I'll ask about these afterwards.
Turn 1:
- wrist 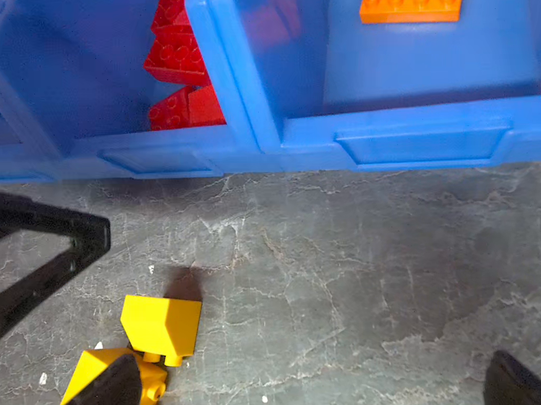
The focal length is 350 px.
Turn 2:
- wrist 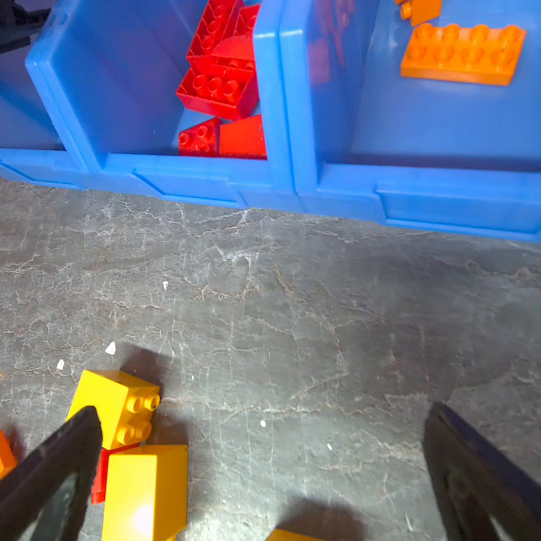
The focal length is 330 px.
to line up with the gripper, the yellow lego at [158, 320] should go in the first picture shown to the right.
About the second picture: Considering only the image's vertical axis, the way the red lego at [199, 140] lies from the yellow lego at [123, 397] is up.
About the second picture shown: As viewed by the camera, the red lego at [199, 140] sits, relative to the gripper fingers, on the left.
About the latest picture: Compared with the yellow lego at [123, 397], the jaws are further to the right in the image.
